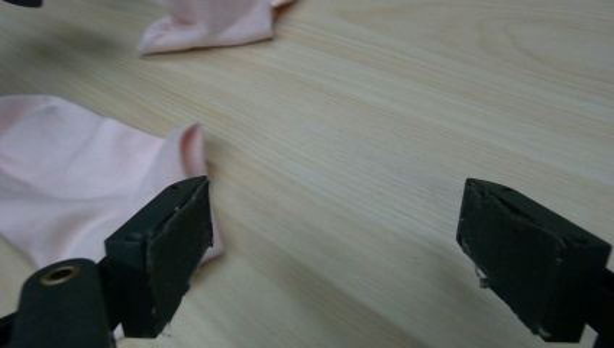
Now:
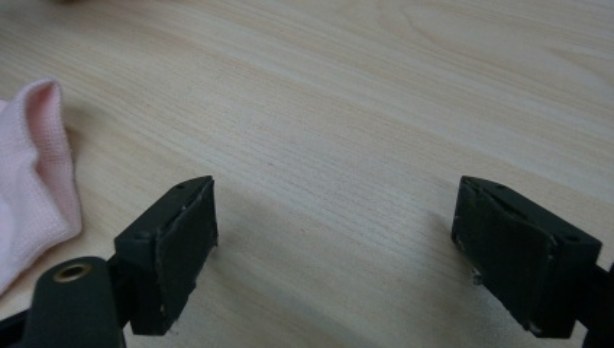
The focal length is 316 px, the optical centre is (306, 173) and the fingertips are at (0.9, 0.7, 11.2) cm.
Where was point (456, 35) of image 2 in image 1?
[570, 53]
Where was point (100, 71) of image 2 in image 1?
[222, 107]
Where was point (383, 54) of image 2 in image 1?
[486, 79]
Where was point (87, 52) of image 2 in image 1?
[210, 90]
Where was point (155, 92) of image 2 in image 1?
[270, 124]
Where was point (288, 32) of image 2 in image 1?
[388, 62]
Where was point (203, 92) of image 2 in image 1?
[312, 123]
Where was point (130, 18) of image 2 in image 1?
[243, 58]
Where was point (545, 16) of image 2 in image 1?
out of view
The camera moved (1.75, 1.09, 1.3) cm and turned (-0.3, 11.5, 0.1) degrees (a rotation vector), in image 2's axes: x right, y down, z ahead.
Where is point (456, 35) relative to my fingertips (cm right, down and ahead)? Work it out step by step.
Same point in image 1: (570, 53)
Lens distortion: small
With the camera's turn undone = (570, 53) rotated by (0.3, -11.5, -0.1) degrees = (477, 66)
Disparity in y = 66 - 35 = 31 px
Pixels from centre = 66 - 173 = -107 px
Depth = (focal length * move down - pixels from centre * move ahead) / disparity = (316 * 1.09 - (-107) * 1.3) / 31 = (344.44 - (-139.1)) / 31 = 483.54 / 31 = 15.6 cm
Right of the camera = (x - centre x) * depth / focal length = (456 - 306) * 15.6 / 316 = 7.4 cm
Down from the camera = (y - centre y) * depth / focal length = (35 - 173) * 15.6 / 316 = -6.8 cm
Offset = (right, down, depth) - fingertips = (7.4, -6.8, 15.6) - (0.9, 0.7, 11.2) = (6.5, -7.5, 4.4) cm
Would closing now pinch that exact spot? no
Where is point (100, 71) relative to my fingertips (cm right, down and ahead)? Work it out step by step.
Same point in image 1: (222, 107)
Lens distortion: small
With the camera's turn undone = (222, 107) rotated by (0.3, -11.5, -0.1) degrees = (149, 100)
Disparity in x = 149 - 100 = 49 px
Pixels from centre = 149 - 306 = -157 px
Depth = (focal length * move right - pixels from centre * move ahead) / disparity = (316 * 1.75 - (-157) * 1.3) / 49 = (553 - (-204.1)) / 49 = 757.1 / 49 = 15.5 cm
Right of the camera = (x - centre x) * depth / focal length = (100 - 306) * 15.5 / 316 = -10.1 cm
Down from the camera = (y - centre y) * depth / focal length = (71 - 173) * 15.5 / 316 = -5.0 cm
Offset = (right, down, depth) - fingertips = (-10.1, -5.0, 15.5) - (0.9, 0.7, 11.2) = (-11.0, -5.7, 4.3) cm
Would closing now pinch that exact spot? no
